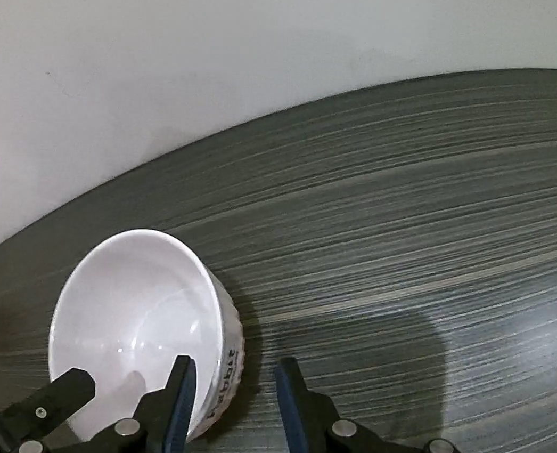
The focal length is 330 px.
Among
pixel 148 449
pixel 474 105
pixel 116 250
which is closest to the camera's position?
pixel 148 449

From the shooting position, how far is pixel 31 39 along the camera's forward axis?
155 mm

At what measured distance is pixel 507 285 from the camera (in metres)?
0.156

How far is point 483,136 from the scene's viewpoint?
0.197 meters

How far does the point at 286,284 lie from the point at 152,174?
163 mm

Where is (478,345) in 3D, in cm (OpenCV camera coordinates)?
(11.2, 5.9, 14.9)

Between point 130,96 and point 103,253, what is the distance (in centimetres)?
12.9

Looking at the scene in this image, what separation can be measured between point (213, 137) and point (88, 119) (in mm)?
108

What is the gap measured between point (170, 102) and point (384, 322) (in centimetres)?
21.6

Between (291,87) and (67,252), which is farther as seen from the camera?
(67,252)

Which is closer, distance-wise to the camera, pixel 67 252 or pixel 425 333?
pixel 425 333

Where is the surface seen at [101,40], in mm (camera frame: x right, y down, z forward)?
(-112, -133, 177)

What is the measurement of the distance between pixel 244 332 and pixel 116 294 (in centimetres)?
8.5

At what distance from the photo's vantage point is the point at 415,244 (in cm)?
18.4

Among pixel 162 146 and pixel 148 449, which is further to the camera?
pixel 162 146

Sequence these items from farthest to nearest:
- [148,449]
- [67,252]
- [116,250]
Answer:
[67,252], [116,250], [148,449]

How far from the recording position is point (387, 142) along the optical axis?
0.217 m

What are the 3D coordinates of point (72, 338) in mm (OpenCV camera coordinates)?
(-128, 67, 170)

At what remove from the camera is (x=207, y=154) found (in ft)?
0.865

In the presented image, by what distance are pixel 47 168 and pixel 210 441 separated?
0.287m

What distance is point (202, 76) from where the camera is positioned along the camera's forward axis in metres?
0.224

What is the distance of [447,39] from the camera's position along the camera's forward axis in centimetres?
20.2

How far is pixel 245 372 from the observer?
0.182 meters
